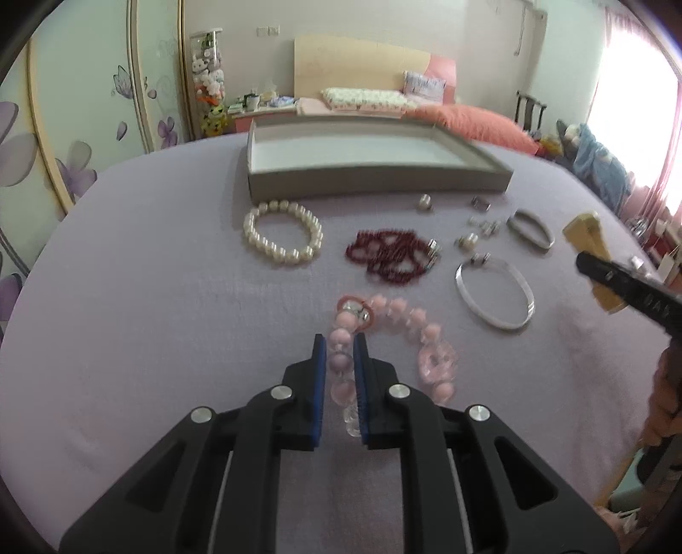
<question>what's the real distance point <286, 342> to point <127, 258>
Give it in cm. Tell me briefly.</question>
<answer>17.4 cm</answer>
<question>How far back from the lens is point <286, 342>, in cm? Tell me briefly.</question>
<answer>Somewhere near 14.5 cm.</answer>
<question>Find the depth of point <537, 361>. Give it in cm. Tell me briefly.</question>
<answer>It's roughly 14.1 cm from the lens.</answer>
<question>What's the depth to point <147, 203>, in cm? Tell me briefly.</question>
<answer>Its depth is about 23.6 cm.</answer>
<question>I want to know how far point <127, 258> is from the camera. Give it in cm. Tell me briefly.</question>
<answer>It's about 17.9 cm away.</answer>
<question>Camera-to-point <173, 337> range, in cm? Tell me briefly.</question>
<answer>That's 13.8 cm.</answer>
<question>i need the depth for point <140, 285>
Give it in cm. Tell me briefly.</question>
<answer>About 16.2 cm from the camera.</answer>
<question>Tell me the distance between the camera and point <486, 386>. Give it in cm. Tell me briefly.</question>
<answer>Estimated at 13.1 cm.</answer>
